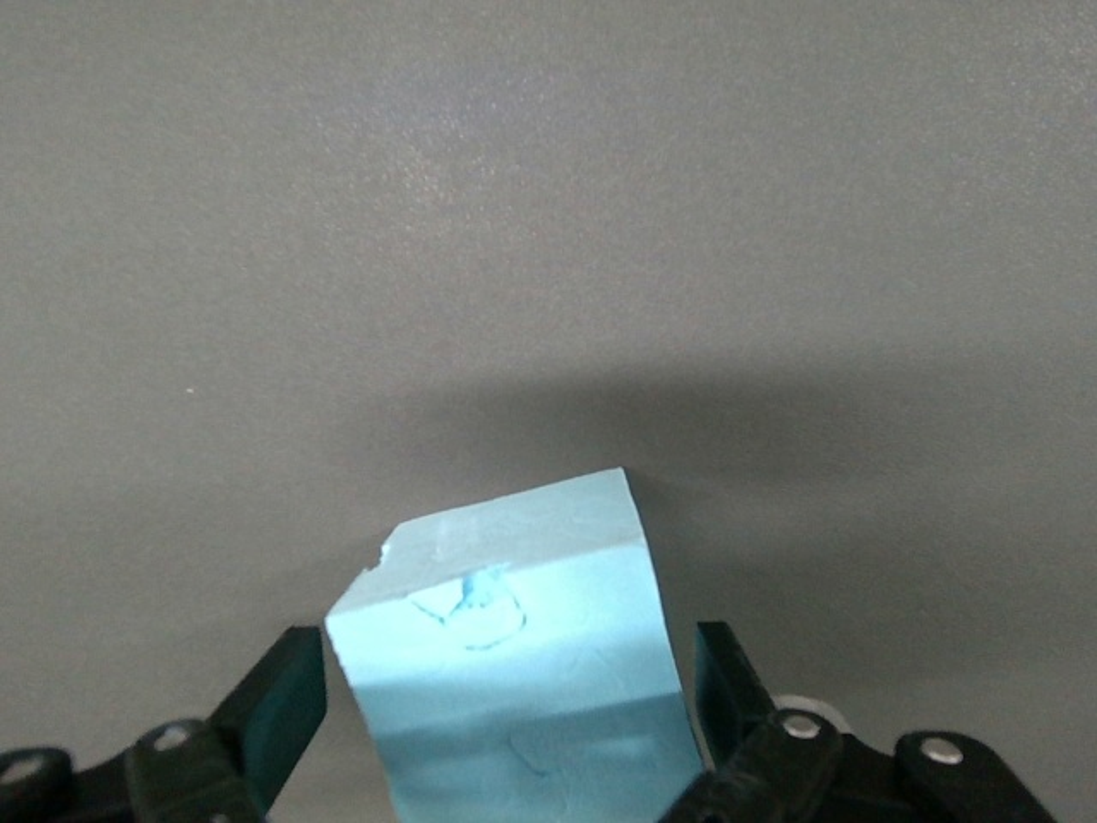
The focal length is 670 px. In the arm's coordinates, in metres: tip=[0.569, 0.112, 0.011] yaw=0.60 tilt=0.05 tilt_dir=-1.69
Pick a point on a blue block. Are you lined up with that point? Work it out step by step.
Blue block: pixel (515, 686)
Going straight down, the gripper lands at: (512, 670)
Gap right in the picture ≈ 0.005 m
Gap up in the picture ≈ 0.020 m, after correcting for the viewing angle (in raw pixels, the point is below the landing spot)
Picture right, in the arm's axes = (cos(yaw), sin(yaw)) = (cos(0.60), sin(0.60)) = (0.825, 0.565)
Picture up, in the arm's axes = (-sin(yaw), cos(yaw)) = (-0.565, 0.825)
Move = gap right · picture right + gap up · picture up = 0.005 · (0.825, 0.565) + 0.020 · (-0.565, 0.825) = (-0.007, 0.019) m
Target = tip + move = (0.569, 0.112) + (-0.007, 0.019) = (0.562, 0.131) m
Distance to move = √((-0.007)² + 0.019²) = 0.02025 m
Lined up (within 0.02 m)? 0.02025 ≥ 0.02, so no
